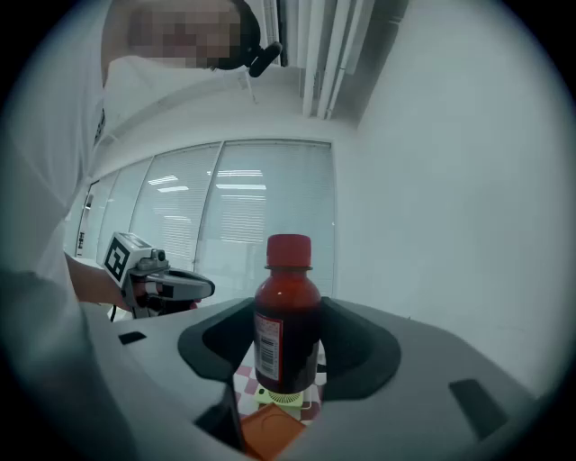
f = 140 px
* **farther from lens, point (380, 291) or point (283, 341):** point (380, 291)
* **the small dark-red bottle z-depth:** 8.4 centimeters
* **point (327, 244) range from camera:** 99.2 centimeters
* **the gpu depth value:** can't see any gpu
